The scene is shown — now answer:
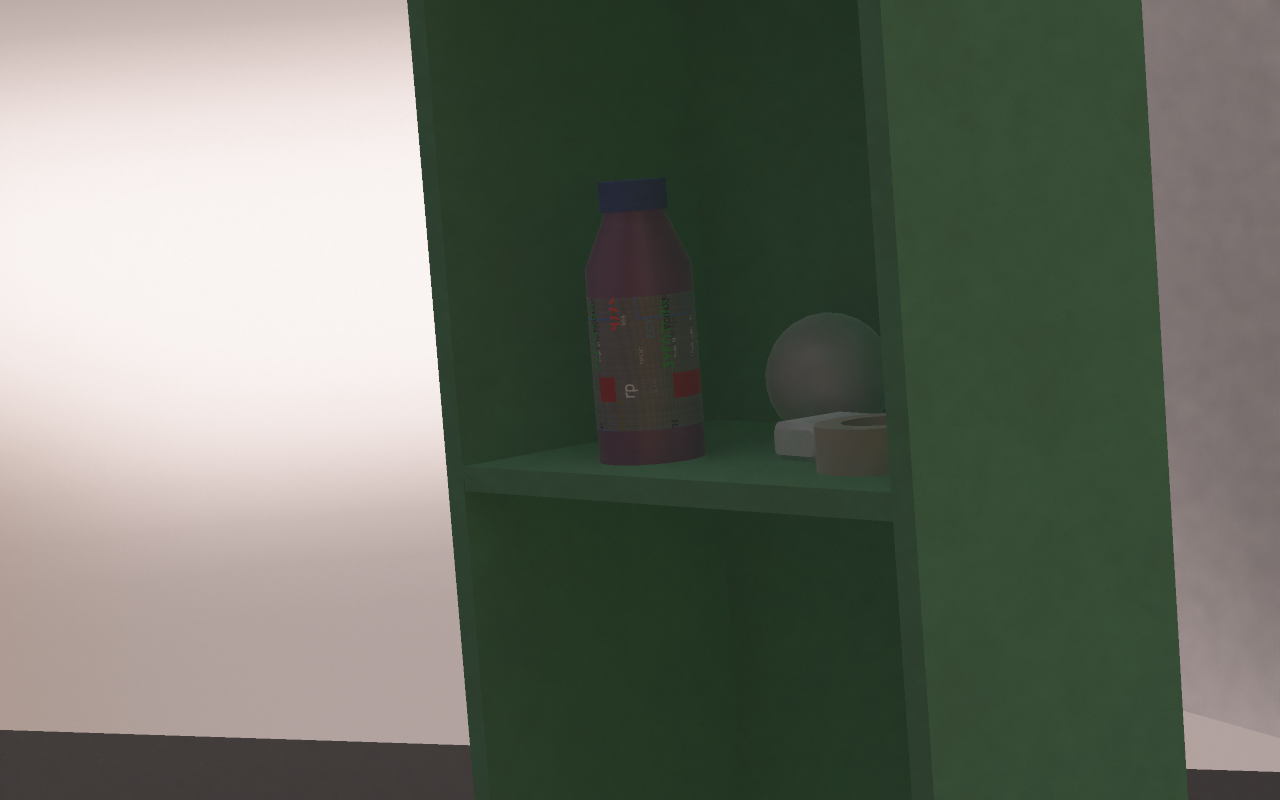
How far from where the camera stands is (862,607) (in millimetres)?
1332

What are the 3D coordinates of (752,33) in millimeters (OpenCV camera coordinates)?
(53, -172, 1337)

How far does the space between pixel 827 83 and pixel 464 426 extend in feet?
0.752

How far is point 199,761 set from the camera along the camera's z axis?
679.1cm

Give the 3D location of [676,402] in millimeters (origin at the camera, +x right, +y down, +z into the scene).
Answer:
(16, 1, 1234)

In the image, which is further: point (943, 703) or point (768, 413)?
point (768, 413)

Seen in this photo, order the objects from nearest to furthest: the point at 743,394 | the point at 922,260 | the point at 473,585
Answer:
the point at 922,260, the point at 473,585, the point at 743,394

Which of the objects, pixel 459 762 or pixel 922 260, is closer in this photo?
pixel 922 260

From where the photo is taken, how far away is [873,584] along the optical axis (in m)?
1.325

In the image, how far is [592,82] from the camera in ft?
4.358

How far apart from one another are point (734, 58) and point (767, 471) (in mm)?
253

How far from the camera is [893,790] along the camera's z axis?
1333 mm

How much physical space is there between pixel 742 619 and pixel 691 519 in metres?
0.057

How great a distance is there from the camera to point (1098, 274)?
1.159 m

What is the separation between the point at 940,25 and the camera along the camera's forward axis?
1.089m

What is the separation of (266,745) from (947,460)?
5960mm

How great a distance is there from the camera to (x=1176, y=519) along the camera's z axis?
254.58 inches

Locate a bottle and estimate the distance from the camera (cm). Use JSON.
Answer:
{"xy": [643, 330], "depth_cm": 122.8}
